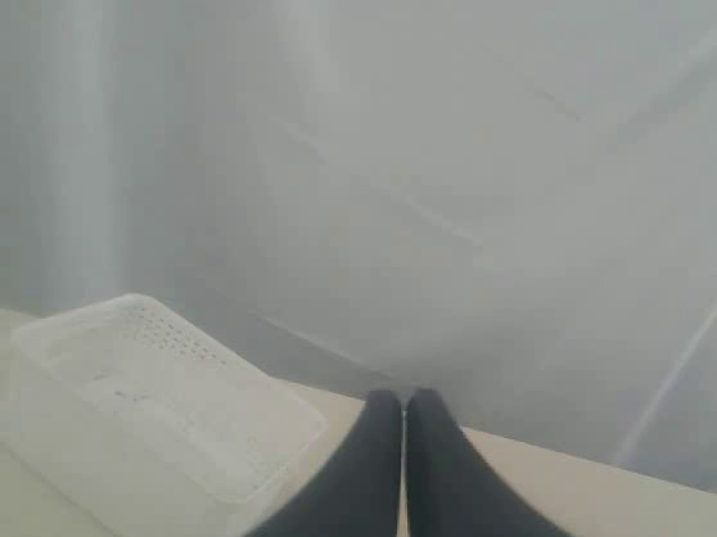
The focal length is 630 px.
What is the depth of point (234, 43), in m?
0.832
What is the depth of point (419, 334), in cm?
112.1
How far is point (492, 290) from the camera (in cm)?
110.0
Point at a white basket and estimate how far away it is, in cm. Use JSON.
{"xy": [152, 424], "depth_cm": 59.8}
